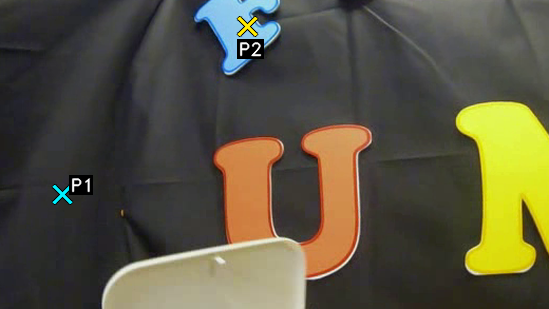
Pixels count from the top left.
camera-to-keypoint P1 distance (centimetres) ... 68.0
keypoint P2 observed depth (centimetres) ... 74.3
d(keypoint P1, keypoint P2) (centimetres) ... 59.2
